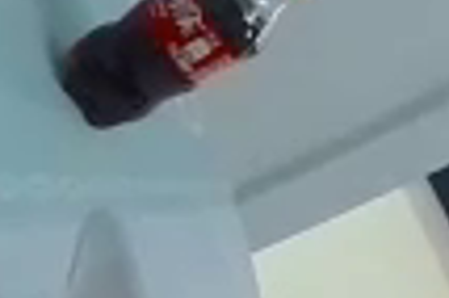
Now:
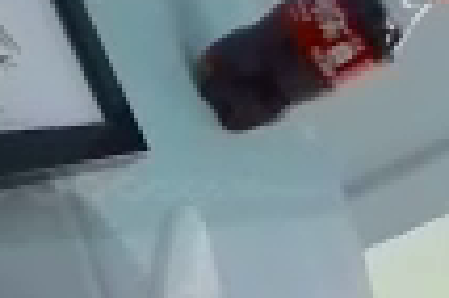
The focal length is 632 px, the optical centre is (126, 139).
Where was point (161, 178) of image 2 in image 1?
[3, 175]
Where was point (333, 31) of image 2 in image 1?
[189, 27]
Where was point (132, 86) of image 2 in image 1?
out of view
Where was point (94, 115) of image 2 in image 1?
out of view
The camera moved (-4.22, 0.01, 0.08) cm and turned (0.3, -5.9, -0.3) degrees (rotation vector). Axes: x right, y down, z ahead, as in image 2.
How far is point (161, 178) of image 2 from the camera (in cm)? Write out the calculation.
In image 1: (3, 175)
Lens distortion: small
Without the rotation = (3, 175) rotated by (-0.3, 5.9, 0.3) degrees = (69, 177)
Disparity in x = 69 - 161 = -92 px
Pixels from centre = 69 - 126 = -57 px
Depth = (focal length * move right - pixels from centre * move ahead) / disparity = (632 * (-4.22) - (-57) * 0.08) / (-92) = (-2667.04 - (-4.56)) / (-92) = -2662.48 / (-92) = 28.9 cm
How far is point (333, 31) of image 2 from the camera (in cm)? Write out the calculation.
In image 1: (189, 27)
Lens distortion: too large to triangulate
Depth ≈ 33.1 cm
